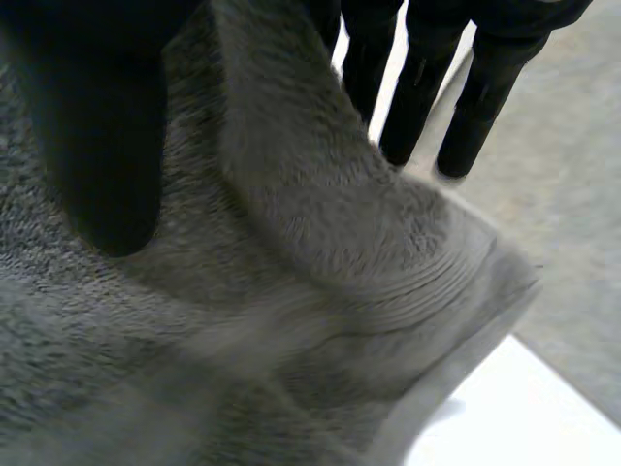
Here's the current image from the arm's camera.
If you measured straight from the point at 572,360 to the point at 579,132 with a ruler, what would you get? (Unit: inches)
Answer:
Best guess: 12.5 in.
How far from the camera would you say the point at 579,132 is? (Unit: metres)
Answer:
Close to 0.544 m.
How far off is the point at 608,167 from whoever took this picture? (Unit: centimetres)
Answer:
Approximately 50.3 cm.
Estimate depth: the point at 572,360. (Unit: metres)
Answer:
0.474 m or so.
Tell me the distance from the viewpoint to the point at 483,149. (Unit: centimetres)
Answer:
Roughly 66.2 cm from the viewpoint.
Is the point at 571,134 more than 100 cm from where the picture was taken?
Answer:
nope
